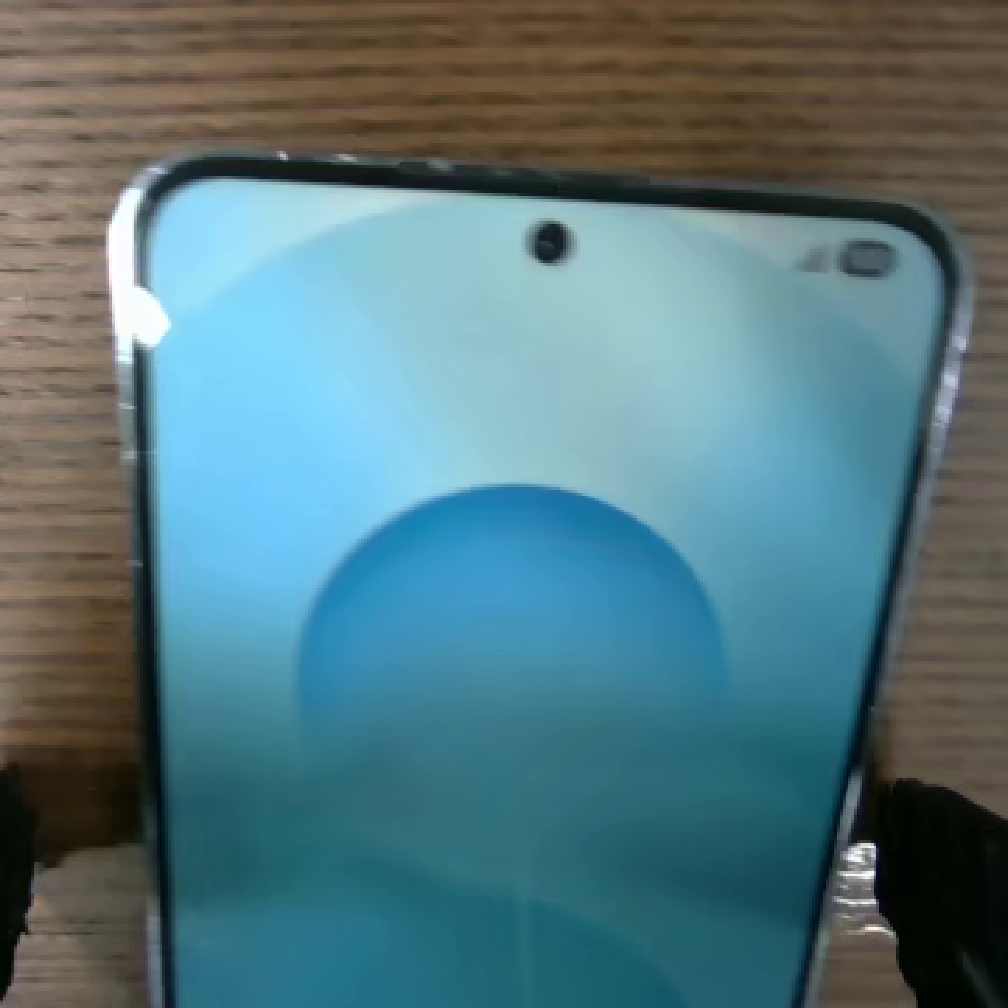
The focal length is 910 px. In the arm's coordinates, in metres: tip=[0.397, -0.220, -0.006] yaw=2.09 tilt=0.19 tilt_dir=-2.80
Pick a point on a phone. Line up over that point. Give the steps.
Phone: pixel (536, 404)
Going straight down, the gripper lands at: (462, 828)
Error right in the picture ≈ 0.006 m
Error up in the picture ≈ 0.046 m
Picture right, in the arm's axes = (cos(yaw), sin(yaw)) = (cos(2.09), sin(2.09)) = (-0.496, 0.868)
Picture up, in the arm's axes = (-sin(yaw), cos(yaw)) = (-0.868, -0.496)
Move = error right · picture right + error up · picture up = 0.006 · (-0.496, 0.868) + 0.046 · (-0.868, -0.496) = (-0.043, -0.018) m
Target = tip + move = (0.397, -0.220) + (-0.043, -0.018) = (0.354, -0.238) m
Distance to move = √((-0.043)² + (-0.018)²) = 0.047 m
Lined up to begin with (within 0.02 m)? 0.047 ≥ 0.02, so no
